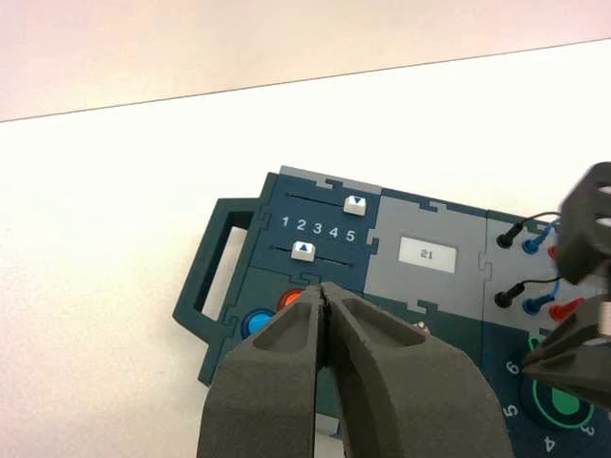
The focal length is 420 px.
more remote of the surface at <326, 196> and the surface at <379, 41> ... the surface at <379, 41>
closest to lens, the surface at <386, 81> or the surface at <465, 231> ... the surface at <465, 231>
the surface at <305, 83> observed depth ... 520 mm
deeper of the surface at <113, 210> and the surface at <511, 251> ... the surface at <113, 210>
